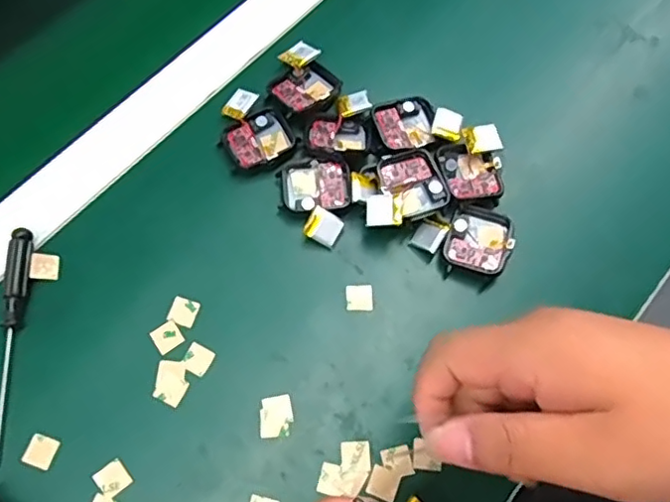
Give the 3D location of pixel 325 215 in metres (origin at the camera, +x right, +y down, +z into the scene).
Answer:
(-0.006, -0.021, 0.361)

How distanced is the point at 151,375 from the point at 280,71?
0.217 metres

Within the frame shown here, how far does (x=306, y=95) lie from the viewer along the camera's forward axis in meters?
0.393

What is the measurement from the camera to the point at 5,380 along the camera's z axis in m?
0.329

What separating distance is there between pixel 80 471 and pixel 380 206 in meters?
0.220

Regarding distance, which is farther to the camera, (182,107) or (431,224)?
(182,107)

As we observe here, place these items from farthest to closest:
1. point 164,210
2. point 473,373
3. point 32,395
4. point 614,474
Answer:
point 164,210 → point 32,395 → point 473,373 → point 614,474

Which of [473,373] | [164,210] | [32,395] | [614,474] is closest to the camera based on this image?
[614,474]

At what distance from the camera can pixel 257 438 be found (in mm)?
323

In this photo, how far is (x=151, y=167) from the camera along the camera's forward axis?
38.3 cm

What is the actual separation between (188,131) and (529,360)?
26.2 cm

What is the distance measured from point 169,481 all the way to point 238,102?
23.2cm

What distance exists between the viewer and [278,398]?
33.1 centimetres

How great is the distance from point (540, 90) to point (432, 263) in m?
0.175

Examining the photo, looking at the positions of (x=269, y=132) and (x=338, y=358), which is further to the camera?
(x=269, y=132)

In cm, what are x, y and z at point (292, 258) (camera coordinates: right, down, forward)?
(-2.6, 0.5, 36.1)

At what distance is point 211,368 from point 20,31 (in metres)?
0.906

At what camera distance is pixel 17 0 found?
961 mm

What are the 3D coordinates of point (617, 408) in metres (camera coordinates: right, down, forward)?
(0.103, 0.057, 0.220)

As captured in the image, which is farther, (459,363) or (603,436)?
(459,363)

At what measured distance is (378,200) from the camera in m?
0.355

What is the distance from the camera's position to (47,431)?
1.048 ft

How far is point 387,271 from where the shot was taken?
0.362m
